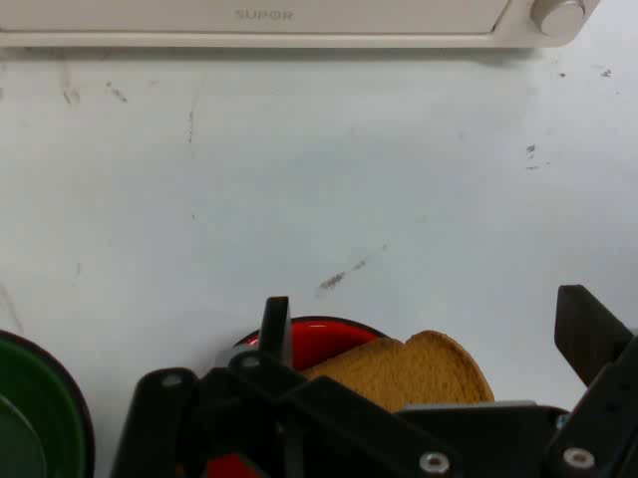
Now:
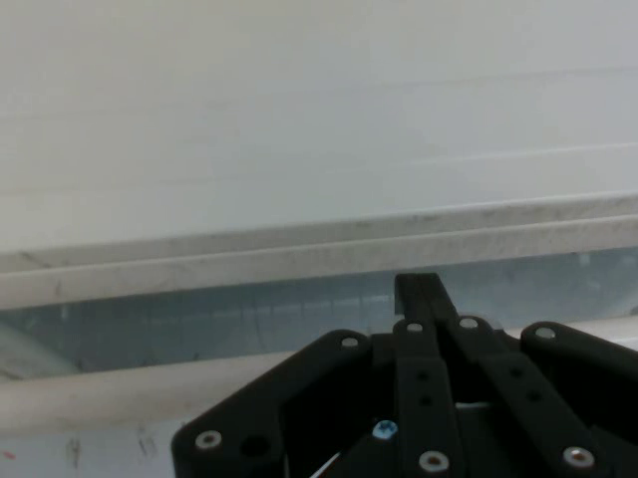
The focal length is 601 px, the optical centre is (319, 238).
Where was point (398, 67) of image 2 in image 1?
out of view
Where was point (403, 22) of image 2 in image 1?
out of view
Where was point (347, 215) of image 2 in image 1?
out of view
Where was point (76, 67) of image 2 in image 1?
out of view
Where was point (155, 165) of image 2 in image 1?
out of view
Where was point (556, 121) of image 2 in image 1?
out of view
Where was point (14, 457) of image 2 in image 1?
out of view
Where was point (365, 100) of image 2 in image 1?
out of view
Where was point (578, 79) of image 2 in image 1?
out of view
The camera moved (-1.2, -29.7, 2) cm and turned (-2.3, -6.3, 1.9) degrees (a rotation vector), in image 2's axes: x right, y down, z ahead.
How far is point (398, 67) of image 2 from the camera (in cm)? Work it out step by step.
Same point in image 1: out of view, so can't triangulate
Depth by eye ≈ 24.2 cm
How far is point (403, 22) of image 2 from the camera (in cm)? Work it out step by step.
Same point in image 1: out of view, so can't triangulate
Depth by eye ≈ 25.2 cm
